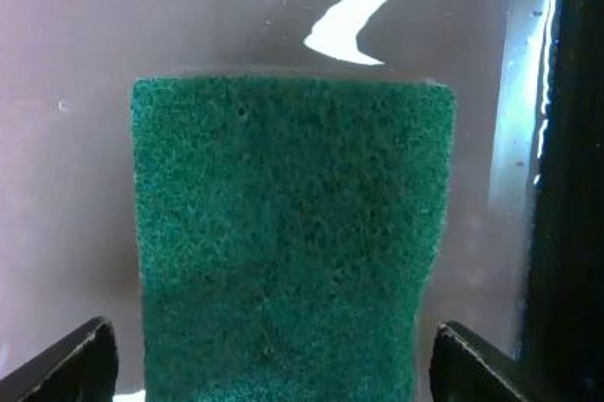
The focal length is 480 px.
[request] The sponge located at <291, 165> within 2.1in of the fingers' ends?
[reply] Yes.
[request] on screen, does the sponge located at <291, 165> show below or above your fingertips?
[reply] Above.
